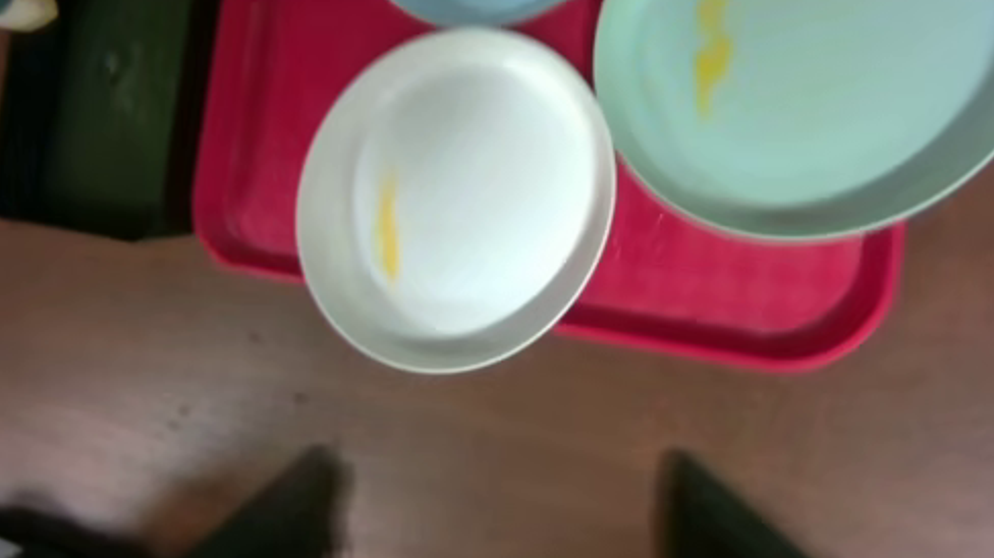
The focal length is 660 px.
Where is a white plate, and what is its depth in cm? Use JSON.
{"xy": [457, 188], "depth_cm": 37.3}
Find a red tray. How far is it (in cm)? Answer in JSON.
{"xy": [701, 296], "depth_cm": 32.2}
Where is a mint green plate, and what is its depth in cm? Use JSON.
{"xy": [838, 11], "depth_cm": 30.0}
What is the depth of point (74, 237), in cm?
51.6
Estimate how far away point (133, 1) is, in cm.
50.6
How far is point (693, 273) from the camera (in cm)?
32.4
